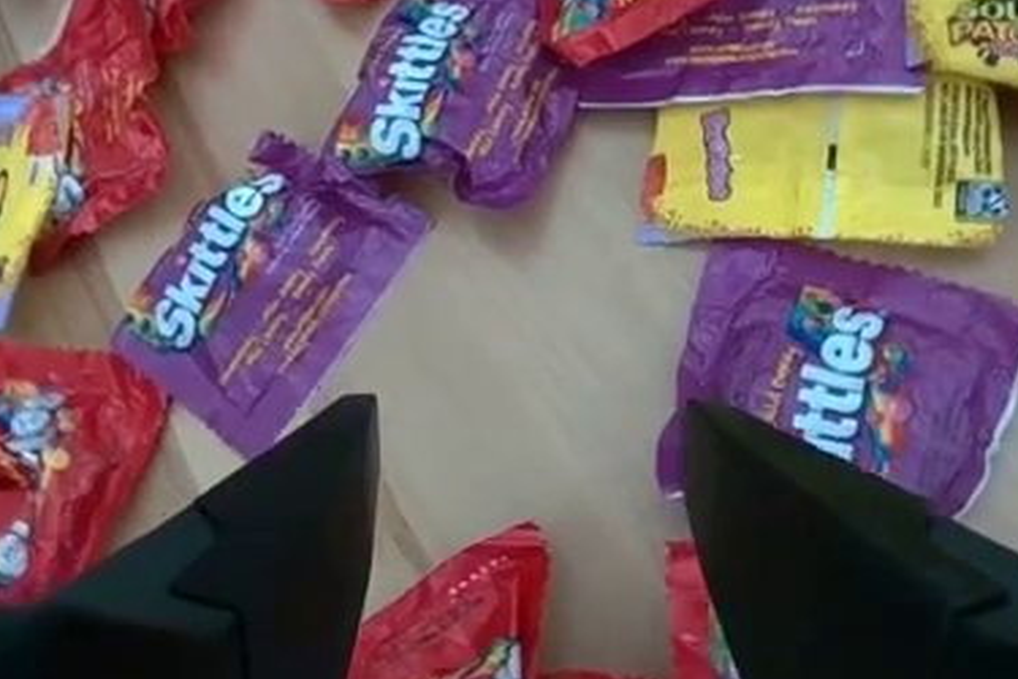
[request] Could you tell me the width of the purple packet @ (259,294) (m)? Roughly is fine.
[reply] 0.08 m.
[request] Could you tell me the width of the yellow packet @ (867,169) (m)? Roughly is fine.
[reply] 0.04 m.
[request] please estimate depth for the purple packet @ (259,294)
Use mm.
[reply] 248 mm.
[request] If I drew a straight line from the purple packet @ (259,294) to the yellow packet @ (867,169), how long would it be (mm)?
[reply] 161 mm.
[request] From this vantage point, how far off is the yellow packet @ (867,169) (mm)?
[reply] 210 mm.
